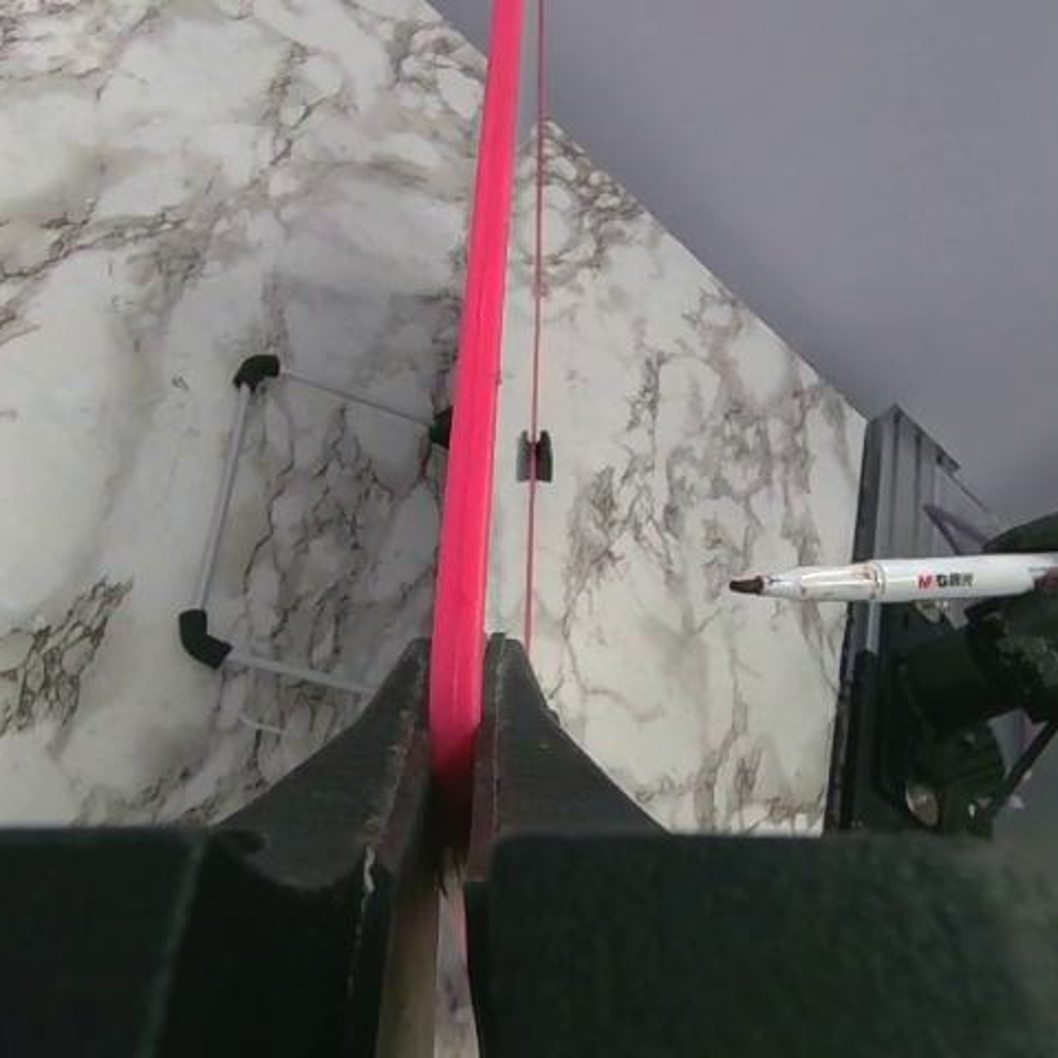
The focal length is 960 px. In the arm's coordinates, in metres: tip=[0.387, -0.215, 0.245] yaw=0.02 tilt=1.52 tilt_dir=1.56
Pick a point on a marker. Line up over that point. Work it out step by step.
Marker: pixel (959, 578)
Spot straight below the gripper: (102, 956)
Offset right in the image ≈ 0.119 m
Offset up in the image ≈ 0.048 m
Image right, in the arm's axes = (cos(yaw), sin(yaw)) = (cos(0.02), sin(0.02)) = (1.000, 0.020)
Image up, in the arm's axes = (-sin(yaw), cos(yaw)) = (-0.020, 1.000)
Move = offset right · image right + offset up · image up = 0.119 · (1.000, 0.020) + 0.048 · (-0.020, 1.000) = (0.118, 0.050) m
New position = tip + move = (0.387, -0.215) + (0.118, 0.050) = (0.505, -0.165) m
Distance to move = √(0.118² + 0.050²) = 0.128 m
Already lined up (within 0.02 m)? 0.128 ≥ 0.02, so no
